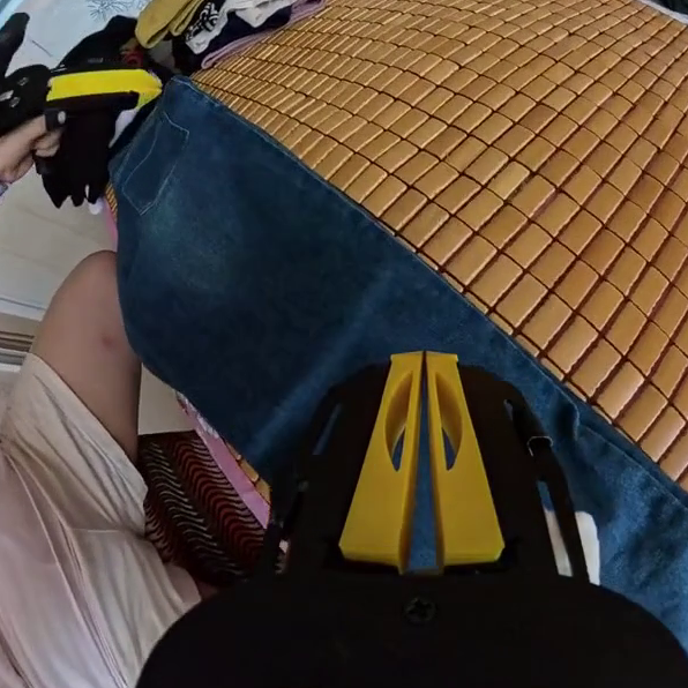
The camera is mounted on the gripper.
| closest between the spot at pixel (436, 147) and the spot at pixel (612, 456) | The spot at pixel (612, 456). |
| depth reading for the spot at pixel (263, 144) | 0.321m. |
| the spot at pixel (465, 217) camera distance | 0.257m. |
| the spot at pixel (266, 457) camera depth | 0.288m. |
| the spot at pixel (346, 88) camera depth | 0.354m. |
